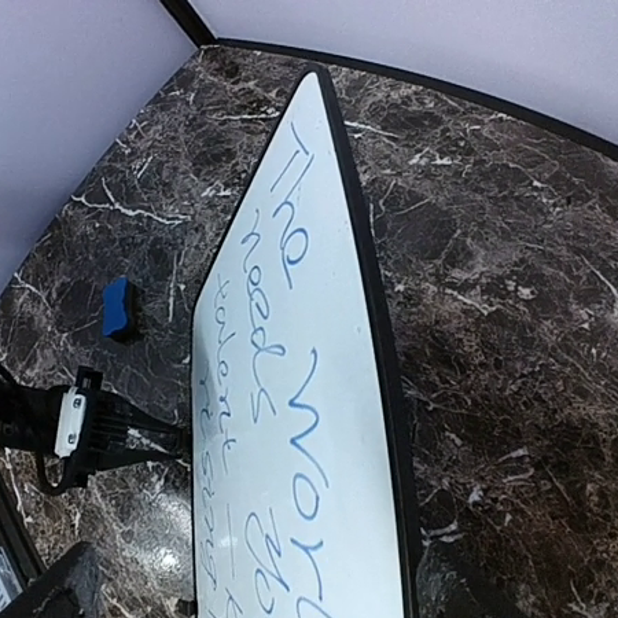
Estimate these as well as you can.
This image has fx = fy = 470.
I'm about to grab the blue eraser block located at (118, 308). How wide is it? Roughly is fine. 44 mm
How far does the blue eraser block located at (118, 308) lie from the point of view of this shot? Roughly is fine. 522 mm
